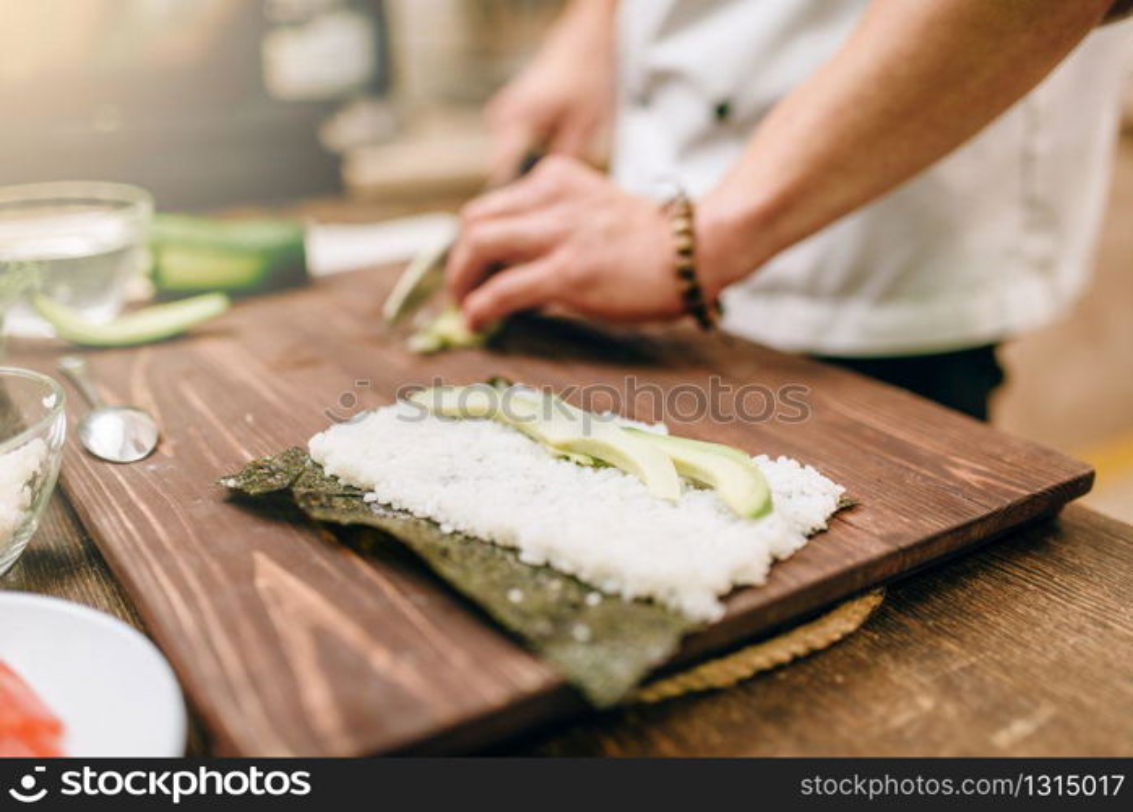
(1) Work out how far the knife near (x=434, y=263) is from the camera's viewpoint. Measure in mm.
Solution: 843 mm
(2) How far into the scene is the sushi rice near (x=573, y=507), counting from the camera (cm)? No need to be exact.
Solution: 53 cm
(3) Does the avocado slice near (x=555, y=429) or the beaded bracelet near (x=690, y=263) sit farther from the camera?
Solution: the beaded bracelet
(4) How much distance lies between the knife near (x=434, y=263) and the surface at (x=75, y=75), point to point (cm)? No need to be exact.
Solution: 48 cm
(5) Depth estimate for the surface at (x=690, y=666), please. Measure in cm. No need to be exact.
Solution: 50 cm
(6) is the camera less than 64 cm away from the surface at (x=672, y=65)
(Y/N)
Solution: N
